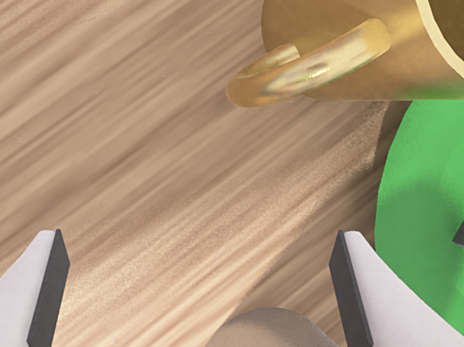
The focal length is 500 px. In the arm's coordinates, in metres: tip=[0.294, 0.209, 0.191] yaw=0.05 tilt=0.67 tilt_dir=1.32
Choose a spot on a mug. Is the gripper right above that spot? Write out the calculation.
Mug: at (390, 27)
Where the gripper would land if it went straight down: (146, 184)
Gap right in the image ≈ 0.053 m
Gap up in the image ≈ 0.052 m
Image right, in the arm's axes = (cos(yaw), sin(yaw)) = (cos(0.05), sin(0.05)) = (0.999, 0.050)
Image up, in the arm's axes = (-sin(yaw), cos(yaw)) = (-0.050, 0.999)
Move = gap right * image right + gap up * image up = 0.053 * (0.999, 0.050) + 0.052 * (-0.050, 0.999) = (0.050, 0.055) m
New position = tip + move = (0.294, 0.209) + (0.050, 0.055) = (0.344, 0.264) m
Distance to move = sqrt(0.050^2 + 0.055^2) = 0.074 m
Lined up (within 0.02 m)? 0.074 >= 0.02, so no
